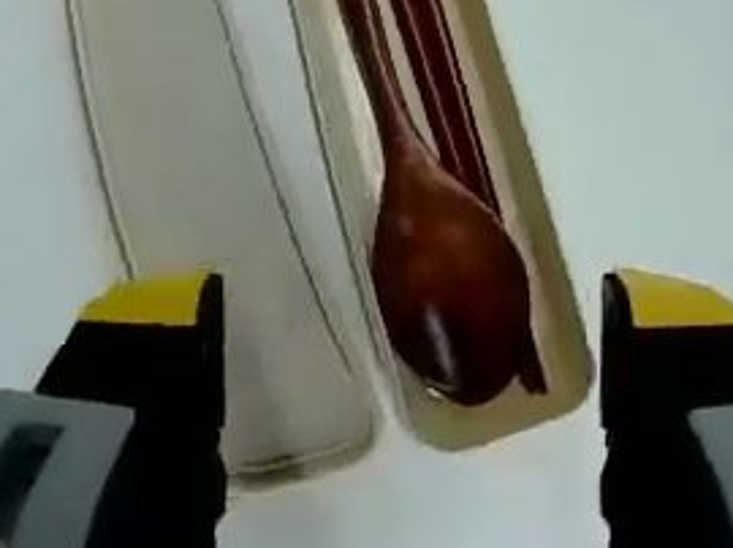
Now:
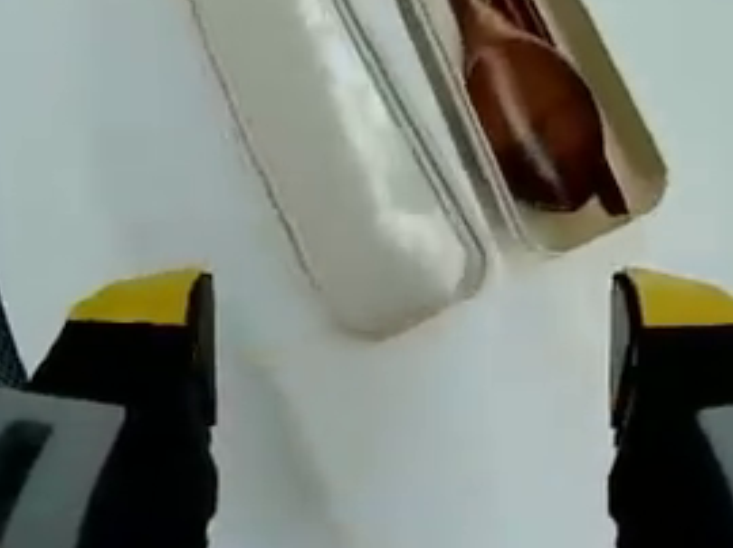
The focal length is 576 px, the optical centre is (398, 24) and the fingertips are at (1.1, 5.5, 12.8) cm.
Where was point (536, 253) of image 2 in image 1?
[424, 449]
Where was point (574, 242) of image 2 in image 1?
[467, 443]
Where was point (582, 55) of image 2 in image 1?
[519, 196]
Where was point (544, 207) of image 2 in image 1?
[441, 397]
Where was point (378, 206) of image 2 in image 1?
[262, 346]
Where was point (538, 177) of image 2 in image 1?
[438, 367]
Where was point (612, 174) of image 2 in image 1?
[534, 350]
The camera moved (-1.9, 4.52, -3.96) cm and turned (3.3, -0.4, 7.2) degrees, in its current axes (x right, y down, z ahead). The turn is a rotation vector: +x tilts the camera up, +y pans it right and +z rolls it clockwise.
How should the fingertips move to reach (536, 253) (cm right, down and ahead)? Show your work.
Same point in image 1: (424, 449)
Lens distortion: too large to triangulate
Depth by eye: about 16.9 cm
Right of the camera: about 4.4 cm
Down from the camera: about 7.3 cm
From the fingertips = (right, down, depth) - fingertips = (4.4, 7.3, 16.9) - (1.1, 5.5, 12.8) = (3.3, 1.8, 4.1) cm
Between the fingers? no
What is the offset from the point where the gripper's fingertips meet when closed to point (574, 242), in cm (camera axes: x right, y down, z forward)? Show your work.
Same point in image 1: (467, 443)
Lens distortion: too large to triangulate
Depth by eye: about 15.0 cm
Right of the camera: about 5.0 cm
Down from the camera: about 6.2 cm
From the fingertips = (right, down, depth) - fingertips = (5.0, 6.2, 15.0) - (1.1, 5.5, 12.8) = (3.9, 0.7, 2.2) cm
Between the fingers? no
